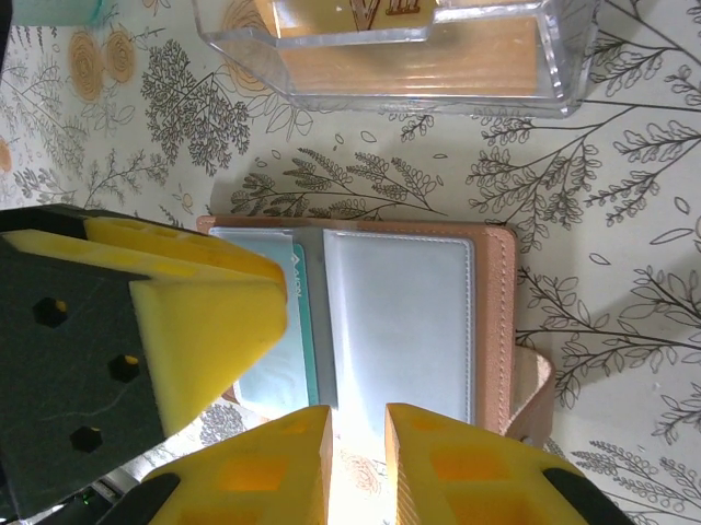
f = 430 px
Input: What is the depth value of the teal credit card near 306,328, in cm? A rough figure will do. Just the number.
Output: 18
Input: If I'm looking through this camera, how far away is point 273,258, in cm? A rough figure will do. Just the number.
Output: 18
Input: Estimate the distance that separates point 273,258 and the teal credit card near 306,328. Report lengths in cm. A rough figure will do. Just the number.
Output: 3
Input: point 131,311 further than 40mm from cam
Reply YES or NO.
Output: YES
